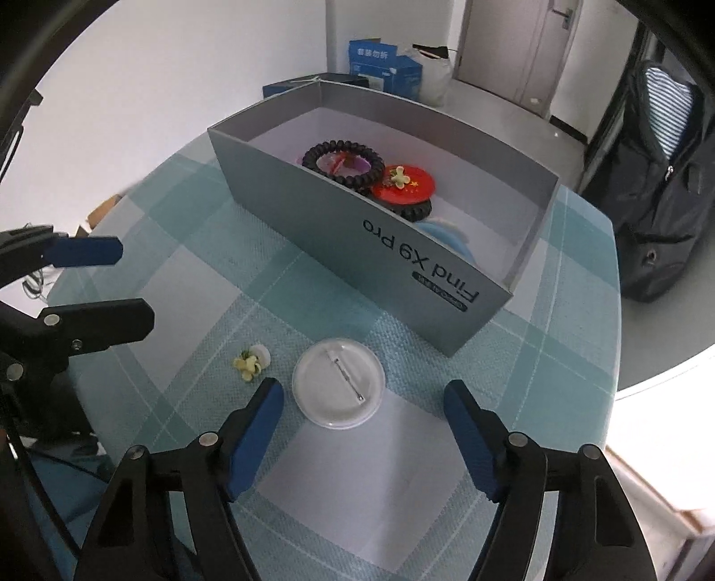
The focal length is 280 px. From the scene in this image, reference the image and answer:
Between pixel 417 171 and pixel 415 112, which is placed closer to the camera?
pixel 415 112

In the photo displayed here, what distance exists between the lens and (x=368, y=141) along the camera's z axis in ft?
0.572

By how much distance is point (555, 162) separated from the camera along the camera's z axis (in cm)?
105.4

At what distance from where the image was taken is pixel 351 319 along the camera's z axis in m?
0.135

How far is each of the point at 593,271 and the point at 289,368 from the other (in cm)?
21.9

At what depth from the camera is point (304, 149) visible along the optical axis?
7.59 inches

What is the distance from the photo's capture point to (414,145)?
0.155 metres

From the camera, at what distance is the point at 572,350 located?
0.418 ft

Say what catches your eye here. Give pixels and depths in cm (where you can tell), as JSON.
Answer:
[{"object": "dark beaded bracelet", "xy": [342, 163]}, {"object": "small yellow flower earring", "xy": [250, 362], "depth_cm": 11.5}, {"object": "red badge", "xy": [407, 186], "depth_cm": 15.7}, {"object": "grey box", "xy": [402, 250], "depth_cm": 9.2}, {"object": "woven checked tablecloth", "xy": [201, 291], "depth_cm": 14.0}, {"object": "white pin badge", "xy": [338, 383], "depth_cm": 12.0}]

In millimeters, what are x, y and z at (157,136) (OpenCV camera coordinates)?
(-675, -564, 568)

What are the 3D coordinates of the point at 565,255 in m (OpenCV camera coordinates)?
(0.147, -0.040, 0.160)

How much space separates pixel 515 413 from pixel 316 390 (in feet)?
0.315

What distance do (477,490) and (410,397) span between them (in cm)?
5.6

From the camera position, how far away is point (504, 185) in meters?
0.134

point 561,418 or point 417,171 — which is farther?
point 417,171

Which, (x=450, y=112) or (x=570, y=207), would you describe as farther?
(x=450, y=112)

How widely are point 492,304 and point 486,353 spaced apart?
2.27 inches

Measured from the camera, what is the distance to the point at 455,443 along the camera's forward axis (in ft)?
0.355
